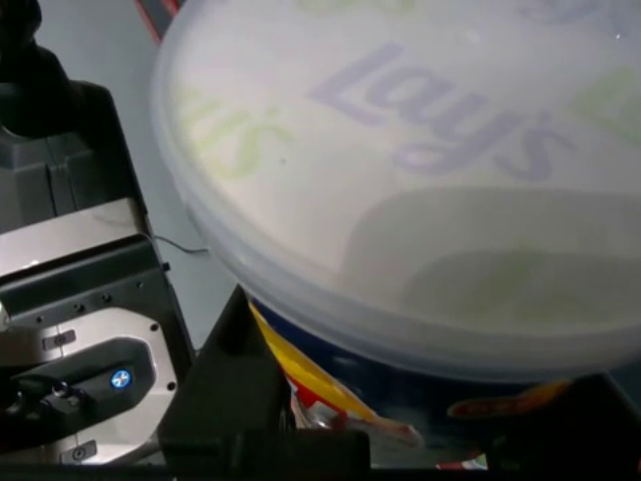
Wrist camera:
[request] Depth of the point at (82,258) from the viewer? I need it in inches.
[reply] Roughly 17.0 inches.
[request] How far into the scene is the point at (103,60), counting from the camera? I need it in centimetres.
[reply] Roughly 171.5 centimetres.
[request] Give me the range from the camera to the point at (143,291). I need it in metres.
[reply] Roughly 0.432 metres.
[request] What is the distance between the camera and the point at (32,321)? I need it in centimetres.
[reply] Roughly 41.7 centimetres.
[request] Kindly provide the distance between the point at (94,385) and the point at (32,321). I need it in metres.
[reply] Roughly 0.086 metres.
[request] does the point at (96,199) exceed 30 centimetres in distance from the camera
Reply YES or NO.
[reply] YES.
